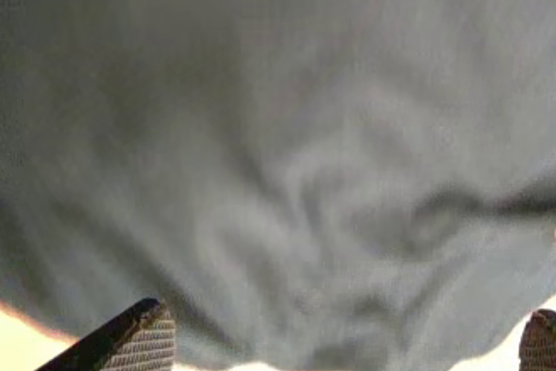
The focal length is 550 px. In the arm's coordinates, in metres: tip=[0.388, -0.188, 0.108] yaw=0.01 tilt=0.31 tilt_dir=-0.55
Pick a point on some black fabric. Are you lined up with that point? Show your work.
Black fabric: at (238, 73)
Going straight down, the gripper lands at: (260, 44)
Error right in the picture ≈ -0.008 m
Error up in the picture ≈ -0.010 m
Picture right, in the arm's axes = (cos(yaw), sin(yaw)) = (cos(0.01), sin(0.01)) = (1.000, 0.010)
Picture up, in the arm's axes = (-sin(yaw), cos(yaw)) = (-0.010, 1.000)
Move = error right * picture right + error up * picture up = -0.008 * (1.000, 0.010) + (-0.010) * (-0.010, 1.000) = (-0.008, -0.010) m
Goal = tip + move = (0.388, -0.188) + (-0.008, -0.010) = (0.380, -0.198) m
Distance to move = sqrt((-0.008)^2 + (-0.010)^2) = 0.013 m
Lined up (within 0.02 m)? 0.013 < 0.02, so yes
